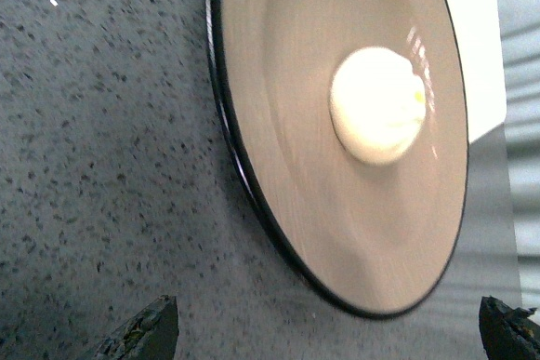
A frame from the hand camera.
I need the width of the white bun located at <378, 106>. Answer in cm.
4.6 cm

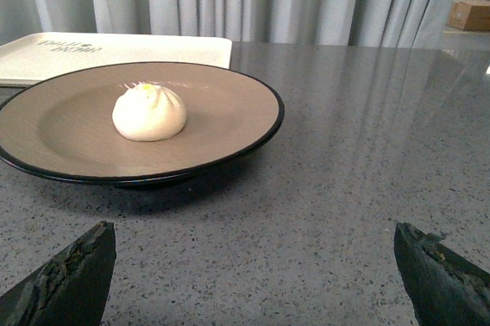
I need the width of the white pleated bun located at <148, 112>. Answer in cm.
5.7 cm

